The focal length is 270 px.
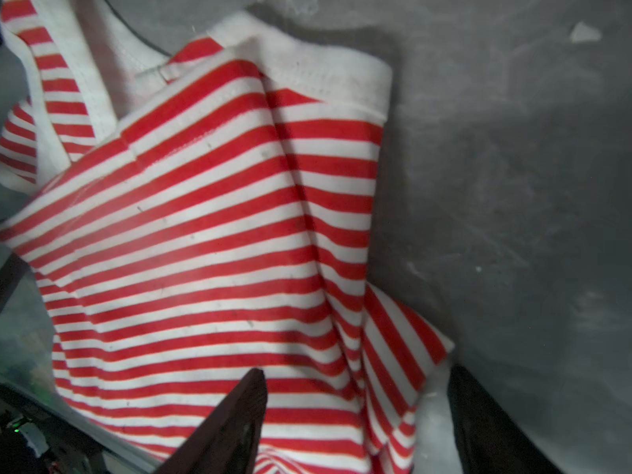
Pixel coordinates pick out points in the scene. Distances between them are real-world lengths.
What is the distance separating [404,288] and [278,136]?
63mm

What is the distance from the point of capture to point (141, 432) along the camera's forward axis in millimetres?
172

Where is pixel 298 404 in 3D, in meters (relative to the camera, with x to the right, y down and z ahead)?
(-0.006, 0.060, 0.105)

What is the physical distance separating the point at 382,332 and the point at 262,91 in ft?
0.27

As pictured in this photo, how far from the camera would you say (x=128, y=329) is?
0.501 feet

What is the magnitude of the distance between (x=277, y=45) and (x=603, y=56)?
0.08 metres

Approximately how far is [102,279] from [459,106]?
0.570 ft

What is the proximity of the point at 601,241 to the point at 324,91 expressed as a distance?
84mm

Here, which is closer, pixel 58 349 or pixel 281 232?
pixel 281 232

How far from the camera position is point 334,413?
0.327 ft

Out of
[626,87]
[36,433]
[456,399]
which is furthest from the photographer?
[36,433]

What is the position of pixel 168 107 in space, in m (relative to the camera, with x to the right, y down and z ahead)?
(-0.049, -0.042, 0.098)

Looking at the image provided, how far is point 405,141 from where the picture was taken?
2.98 inches

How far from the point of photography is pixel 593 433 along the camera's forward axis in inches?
2.81

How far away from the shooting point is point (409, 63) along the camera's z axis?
0.230 feet

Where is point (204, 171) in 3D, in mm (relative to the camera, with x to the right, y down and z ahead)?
(-38, -22, 98)

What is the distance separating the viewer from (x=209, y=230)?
0.11 meters

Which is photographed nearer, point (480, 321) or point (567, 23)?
point (567, 23)

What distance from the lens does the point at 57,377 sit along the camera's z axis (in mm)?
212

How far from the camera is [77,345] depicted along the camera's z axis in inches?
7.38

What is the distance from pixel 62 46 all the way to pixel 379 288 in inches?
6.49

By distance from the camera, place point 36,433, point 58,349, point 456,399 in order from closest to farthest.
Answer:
point 456,399, point 58,349, point 36,433

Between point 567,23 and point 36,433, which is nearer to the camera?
point 567,23
